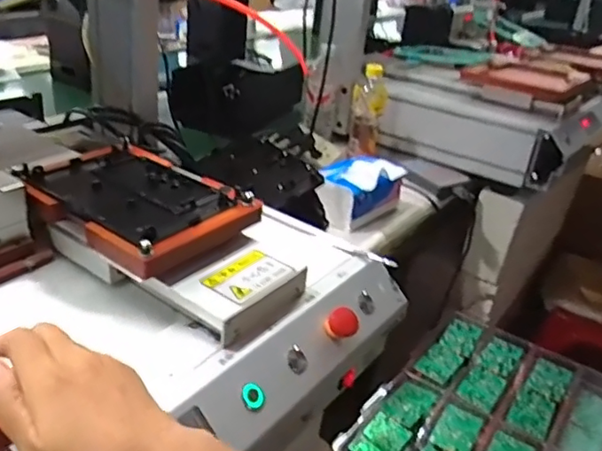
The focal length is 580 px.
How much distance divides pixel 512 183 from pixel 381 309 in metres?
0.612

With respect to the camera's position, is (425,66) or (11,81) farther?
(11,81)

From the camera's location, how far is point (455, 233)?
119.7 centimetres

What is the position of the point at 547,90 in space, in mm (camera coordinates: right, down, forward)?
(441, -243, 1087)

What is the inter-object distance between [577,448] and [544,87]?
62.8 cm

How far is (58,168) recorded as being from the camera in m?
0.602

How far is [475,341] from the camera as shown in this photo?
1.125m

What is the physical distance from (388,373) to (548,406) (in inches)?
15.77

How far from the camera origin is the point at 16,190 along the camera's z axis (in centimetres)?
52.7

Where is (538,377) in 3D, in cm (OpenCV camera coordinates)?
(40.8, 26.3, 104.4)

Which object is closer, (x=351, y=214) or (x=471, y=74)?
(x=351, y=214)

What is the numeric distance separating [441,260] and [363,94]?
1.262 feet

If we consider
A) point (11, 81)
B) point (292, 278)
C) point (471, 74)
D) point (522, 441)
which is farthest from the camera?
point (11, 81)

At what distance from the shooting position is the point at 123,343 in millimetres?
496

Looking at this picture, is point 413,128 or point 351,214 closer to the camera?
point 351,214

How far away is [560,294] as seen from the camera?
1439 millimetres

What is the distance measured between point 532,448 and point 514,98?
614 mm

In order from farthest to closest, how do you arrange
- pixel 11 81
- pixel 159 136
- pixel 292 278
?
pixel 11 81, pixel 159 136, pixel 292 278

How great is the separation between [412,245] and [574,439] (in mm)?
447

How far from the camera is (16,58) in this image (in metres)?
1.663

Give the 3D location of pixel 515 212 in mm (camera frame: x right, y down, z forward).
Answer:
(412, -26, 1161)

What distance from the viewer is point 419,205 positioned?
106.0 centimetres

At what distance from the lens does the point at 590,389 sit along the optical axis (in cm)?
106.2
